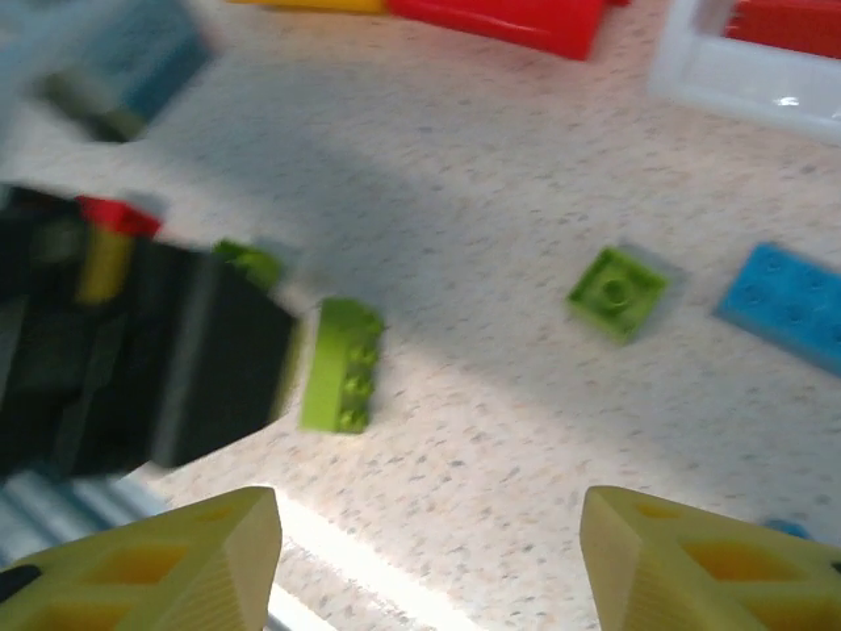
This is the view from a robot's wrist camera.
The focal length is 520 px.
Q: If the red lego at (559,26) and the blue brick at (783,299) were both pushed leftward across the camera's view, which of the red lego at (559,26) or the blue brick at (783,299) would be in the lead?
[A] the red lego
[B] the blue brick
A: [A]
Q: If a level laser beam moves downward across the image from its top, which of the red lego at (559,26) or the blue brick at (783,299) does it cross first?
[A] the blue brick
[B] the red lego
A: [B]
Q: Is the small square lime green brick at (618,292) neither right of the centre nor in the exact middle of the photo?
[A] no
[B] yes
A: [A]
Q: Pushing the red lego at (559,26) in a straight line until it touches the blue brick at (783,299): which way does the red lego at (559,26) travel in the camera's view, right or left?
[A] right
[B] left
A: [A]
